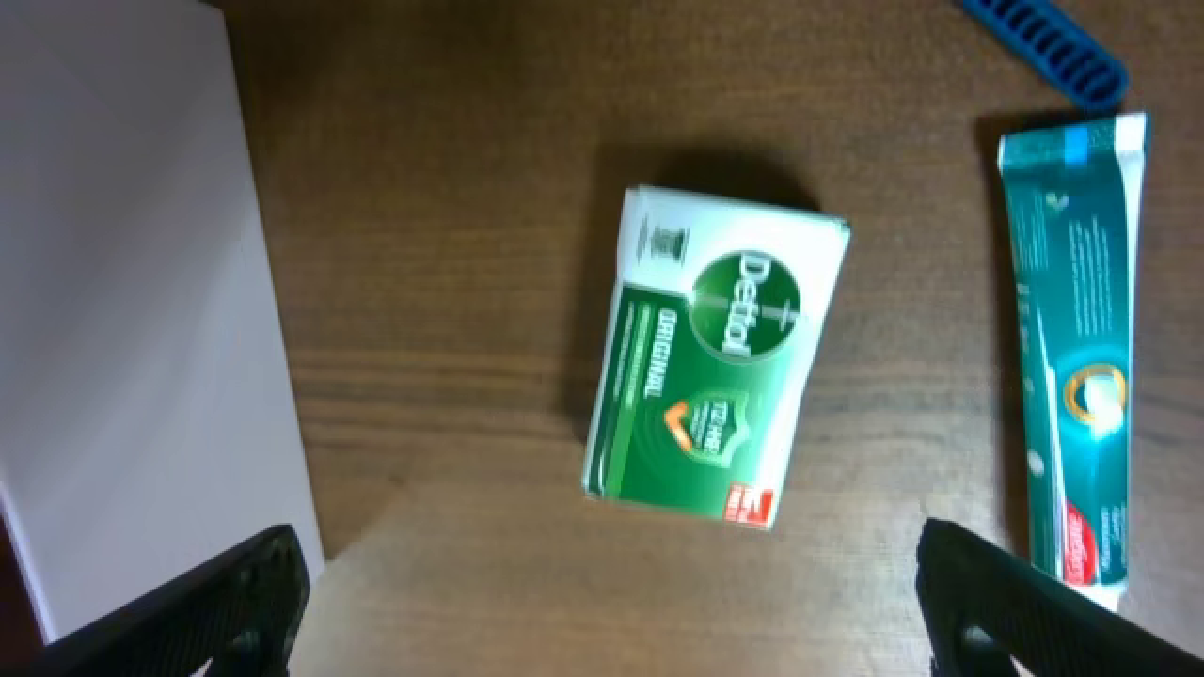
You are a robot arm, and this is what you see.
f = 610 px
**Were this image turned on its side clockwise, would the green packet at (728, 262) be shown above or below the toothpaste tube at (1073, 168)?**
above

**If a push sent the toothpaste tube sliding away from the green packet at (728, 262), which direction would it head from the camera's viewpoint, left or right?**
right

